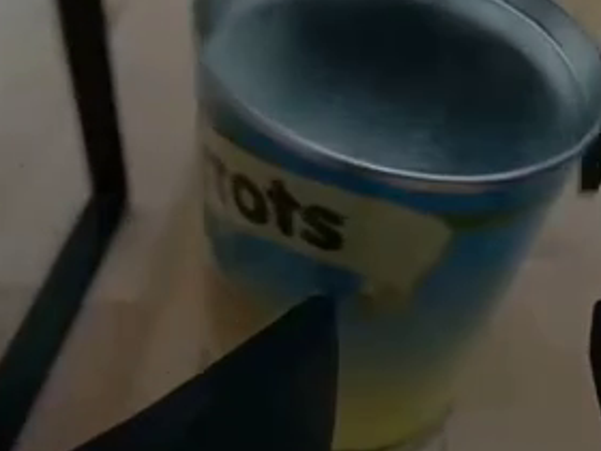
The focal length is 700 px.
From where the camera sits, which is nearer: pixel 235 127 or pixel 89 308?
pixel 235 127

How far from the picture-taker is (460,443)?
0.567ft

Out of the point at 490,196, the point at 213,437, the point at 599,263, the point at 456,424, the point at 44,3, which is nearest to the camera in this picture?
the point at 213,437

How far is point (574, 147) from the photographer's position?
10.4cm

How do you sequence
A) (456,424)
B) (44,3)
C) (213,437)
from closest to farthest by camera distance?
(213,437) → (456,424) → (44,3)

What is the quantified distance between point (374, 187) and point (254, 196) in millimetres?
21

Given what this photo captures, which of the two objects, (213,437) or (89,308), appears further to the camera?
(89,308)

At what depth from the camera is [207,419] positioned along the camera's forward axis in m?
0.068

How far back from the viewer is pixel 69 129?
23.2 centimetres

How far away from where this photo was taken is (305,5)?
0.125m

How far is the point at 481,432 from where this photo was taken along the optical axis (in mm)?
175

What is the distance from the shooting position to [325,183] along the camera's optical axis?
100 mm

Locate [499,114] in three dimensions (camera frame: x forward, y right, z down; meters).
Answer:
(0.109, 0.032, -0.018)

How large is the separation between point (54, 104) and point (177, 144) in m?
0.042

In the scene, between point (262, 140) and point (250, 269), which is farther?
point (250, 269)

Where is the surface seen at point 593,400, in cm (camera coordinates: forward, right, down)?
(18.3, 8.1, 4.9)

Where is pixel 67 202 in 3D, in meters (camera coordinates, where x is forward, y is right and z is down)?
(0.212, -0.065, -0.007)

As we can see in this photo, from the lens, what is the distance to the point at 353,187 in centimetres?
9.8

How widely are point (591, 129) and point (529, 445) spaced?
0.326ft

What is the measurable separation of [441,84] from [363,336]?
46 mm

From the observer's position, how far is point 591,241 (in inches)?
8.77

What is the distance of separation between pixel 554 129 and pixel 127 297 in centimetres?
12.5

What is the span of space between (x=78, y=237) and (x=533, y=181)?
0.139 m
